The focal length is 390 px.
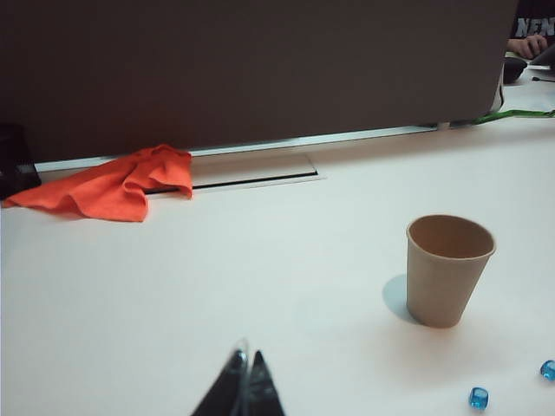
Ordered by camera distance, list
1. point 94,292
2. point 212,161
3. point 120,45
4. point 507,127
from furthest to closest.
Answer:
point 507,127, point 212,161, point 120,45, point 94,292

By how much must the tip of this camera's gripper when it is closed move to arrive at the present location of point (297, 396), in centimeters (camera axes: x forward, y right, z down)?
(23.2, 1.9, 11.7)

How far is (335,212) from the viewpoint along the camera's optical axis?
1.875ft

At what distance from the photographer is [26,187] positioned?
25.84 inches

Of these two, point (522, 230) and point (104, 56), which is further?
point (104, 56)

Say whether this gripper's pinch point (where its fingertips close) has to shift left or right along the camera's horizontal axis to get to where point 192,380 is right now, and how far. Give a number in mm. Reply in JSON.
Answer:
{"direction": "left", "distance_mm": 70}

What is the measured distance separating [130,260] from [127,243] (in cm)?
4.0

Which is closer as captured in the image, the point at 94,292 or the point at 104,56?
the point at 94,292

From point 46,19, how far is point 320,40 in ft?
1.39

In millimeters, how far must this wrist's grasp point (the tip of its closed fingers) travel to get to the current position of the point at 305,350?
288

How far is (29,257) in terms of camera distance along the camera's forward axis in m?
0.50

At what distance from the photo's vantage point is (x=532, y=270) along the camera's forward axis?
1.486 feet

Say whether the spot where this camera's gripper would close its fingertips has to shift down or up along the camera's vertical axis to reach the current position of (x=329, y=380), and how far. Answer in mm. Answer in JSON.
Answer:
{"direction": "down", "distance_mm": 109}

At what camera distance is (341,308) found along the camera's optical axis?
16.16 inches

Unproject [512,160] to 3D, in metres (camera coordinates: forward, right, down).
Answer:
(0.705, 0.404, -0.086)

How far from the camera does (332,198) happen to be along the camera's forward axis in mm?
607

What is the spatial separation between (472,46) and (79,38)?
2.237ft

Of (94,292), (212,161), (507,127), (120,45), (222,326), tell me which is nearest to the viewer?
(222,326)

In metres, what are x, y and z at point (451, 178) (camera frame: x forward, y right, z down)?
(0.651, 0.274, -0.050)

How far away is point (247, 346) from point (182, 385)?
6.6 cm

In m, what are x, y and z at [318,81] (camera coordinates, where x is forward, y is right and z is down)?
(0.717, 0.061, -0.232)

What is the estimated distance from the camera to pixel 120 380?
1.130 feet

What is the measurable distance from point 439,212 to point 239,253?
0.953ft

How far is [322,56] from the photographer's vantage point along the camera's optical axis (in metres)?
0.69

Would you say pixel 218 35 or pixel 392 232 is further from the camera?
pixel 218 35

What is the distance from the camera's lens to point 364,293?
0.43 m
